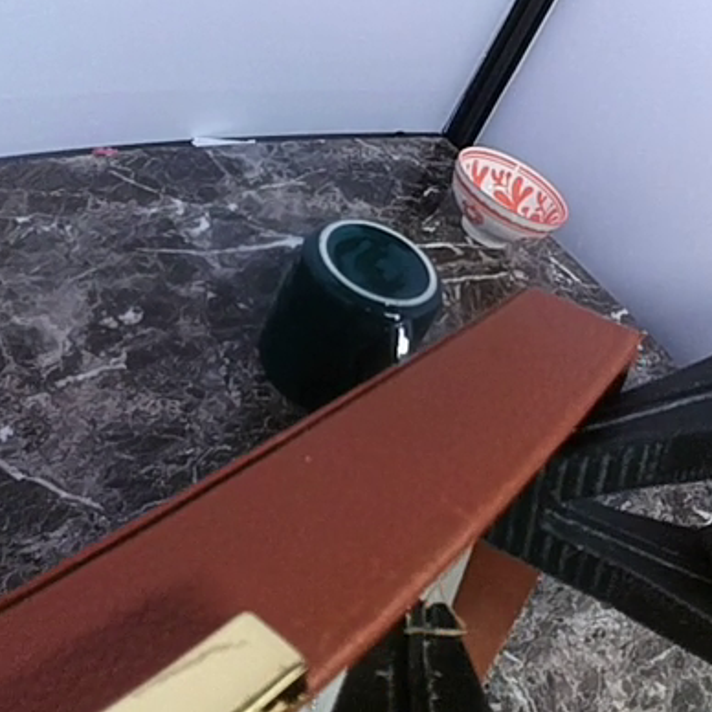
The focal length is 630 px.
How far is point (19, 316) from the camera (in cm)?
31.4
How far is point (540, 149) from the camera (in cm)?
73.4
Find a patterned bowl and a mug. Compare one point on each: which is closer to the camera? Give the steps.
Patterned bowl: pixel (511, 219), depth ≈ 52.4 cm
Mug: pixel (360, 298), depth ≈ 31.5 cm
Depths: 31.5 < 52.4
Answer: mug
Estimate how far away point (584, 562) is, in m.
0.103
